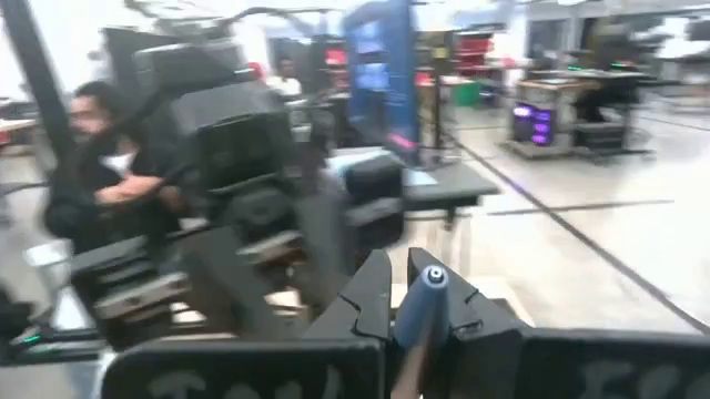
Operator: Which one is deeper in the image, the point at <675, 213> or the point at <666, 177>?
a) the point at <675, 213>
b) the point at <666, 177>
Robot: b)
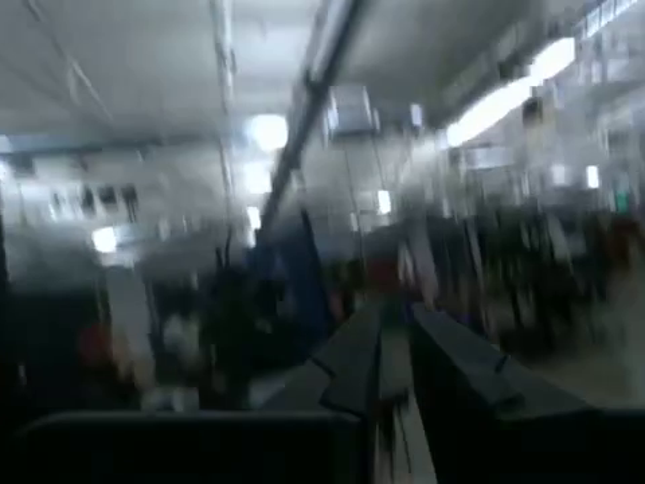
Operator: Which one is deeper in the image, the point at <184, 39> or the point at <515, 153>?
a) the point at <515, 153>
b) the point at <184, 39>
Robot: a)
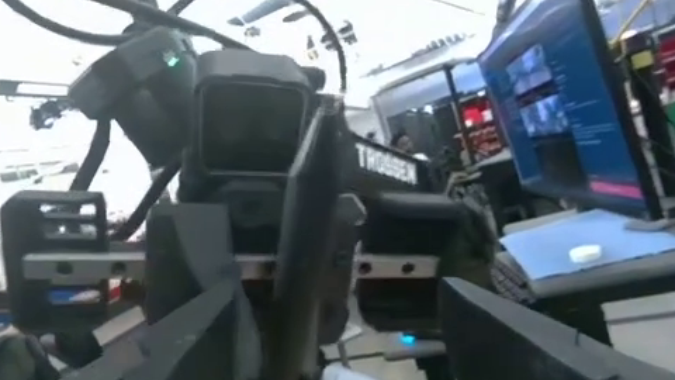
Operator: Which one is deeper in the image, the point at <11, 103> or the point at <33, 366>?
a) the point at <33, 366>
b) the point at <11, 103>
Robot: b)
